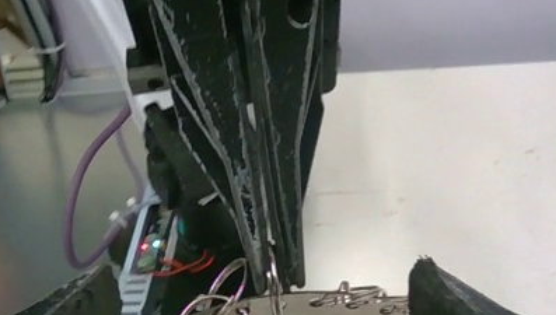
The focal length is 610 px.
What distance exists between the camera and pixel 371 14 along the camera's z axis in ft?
2.45

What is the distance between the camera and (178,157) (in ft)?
1.42

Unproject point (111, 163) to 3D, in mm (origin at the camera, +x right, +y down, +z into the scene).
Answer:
(-182, 7, 656)

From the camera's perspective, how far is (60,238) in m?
0.57

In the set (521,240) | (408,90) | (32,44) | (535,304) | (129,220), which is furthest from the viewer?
(32,44)

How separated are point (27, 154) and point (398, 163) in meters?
0.41

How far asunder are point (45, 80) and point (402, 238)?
0.50m

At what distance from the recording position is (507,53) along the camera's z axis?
0.77m

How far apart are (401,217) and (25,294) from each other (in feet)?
1.12

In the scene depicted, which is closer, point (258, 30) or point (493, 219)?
point (258, 30)

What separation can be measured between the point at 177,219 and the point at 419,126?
0.27 m

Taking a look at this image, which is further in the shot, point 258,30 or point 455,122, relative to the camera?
point 455,122

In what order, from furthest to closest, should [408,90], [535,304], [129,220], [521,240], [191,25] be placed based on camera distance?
[408,90] → [129,220] → [521,240] → [535,304] → [191,25]

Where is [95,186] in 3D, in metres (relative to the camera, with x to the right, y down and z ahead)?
(-0.191, 0.031, 0.628)

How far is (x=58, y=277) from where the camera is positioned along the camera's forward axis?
1.755 ft

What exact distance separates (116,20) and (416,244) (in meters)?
0.31

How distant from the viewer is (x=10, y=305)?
516 mm

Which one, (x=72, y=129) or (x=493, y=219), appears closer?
(x=493, y=219)

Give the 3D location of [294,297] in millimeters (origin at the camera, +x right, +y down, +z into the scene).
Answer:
(5, 41, 176)

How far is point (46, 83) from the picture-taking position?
77.0 cm

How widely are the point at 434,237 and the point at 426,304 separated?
0.41 m

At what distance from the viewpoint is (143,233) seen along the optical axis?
0.57 metres

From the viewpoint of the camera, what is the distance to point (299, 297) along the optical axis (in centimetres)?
17.6
